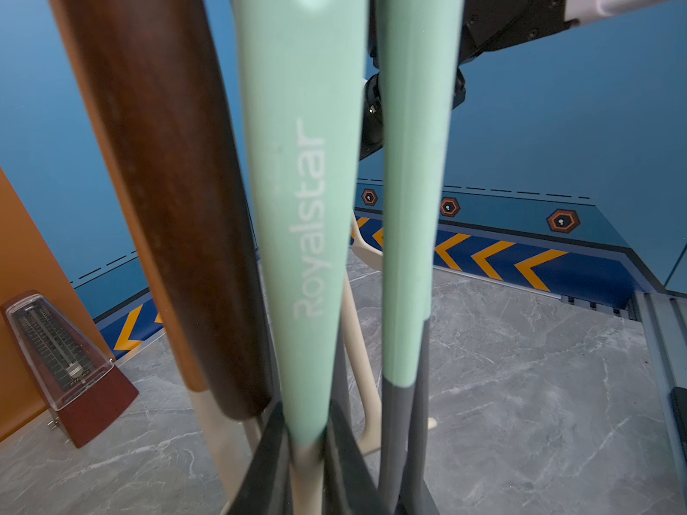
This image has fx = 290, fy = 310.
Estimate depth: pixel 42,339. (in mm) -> 322mm.
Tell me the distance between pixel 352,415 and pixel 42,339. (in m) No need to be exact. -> Best guess: 0.41m.
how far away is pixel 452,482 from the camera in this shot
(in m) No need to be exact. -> Estimated at 0.34m.
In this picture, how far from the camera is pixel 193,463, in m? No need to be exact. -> About 0.35m.
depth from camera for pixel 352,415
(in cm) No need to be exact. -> Around 39cm.
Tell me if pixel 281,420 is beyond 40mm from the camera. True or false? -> true
